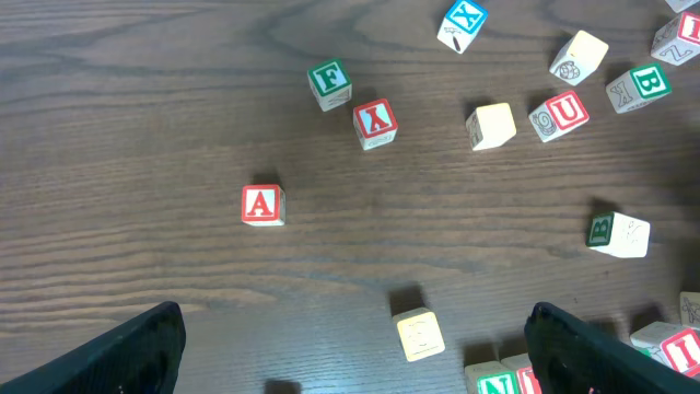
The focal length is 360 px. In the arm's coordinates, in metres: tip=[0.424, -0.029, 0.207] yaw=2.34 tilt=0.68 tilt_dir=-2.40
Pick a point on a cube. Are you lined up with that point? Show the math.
Cube: at (263, 205)
Where the gripper would land if lowered vertically: (343, 292)
Error right in the picture: about -0.067 m
Error up in the picture: about 0.069 m
Picture right, in the arm's axes = (cos(yaw), sin(yaw)) = (cos(2.34), sin(2.34)) = (-0.696, 0.718)
Picture up, in the arm's axes = (-sin(yaw), cos(yaw)) = (-0.718, -0.696)
Move = error right * picture right + error up * picture up = -0.067 * (-0.696, 0.718) + 0.069 * (-0.718, -0.696) = (-0.003, -0.096) m
Target = tip + move = (0.424, -0.029) + (-0.003, -0.096) = (0.421, -0.125) m
Distance to move = sqrt((-0.003)^2 + (-0.096)^2) = 0.096 m
Lined up (within 0.02 m)? 0.096 >= 0.02, so no
